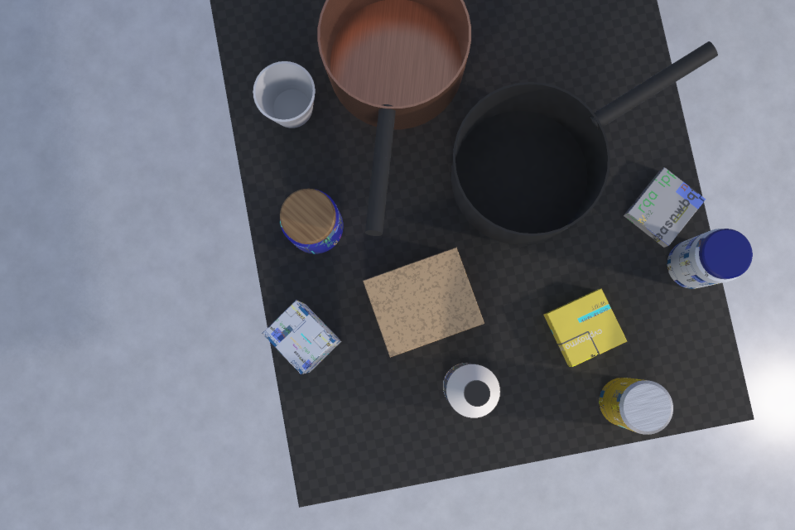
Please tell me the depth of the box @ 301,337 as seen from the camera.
Around 108.2 cm
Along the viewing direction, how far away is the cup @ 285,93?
Around 121.0 cm
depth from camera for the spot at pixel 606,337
Around 114.1 cm
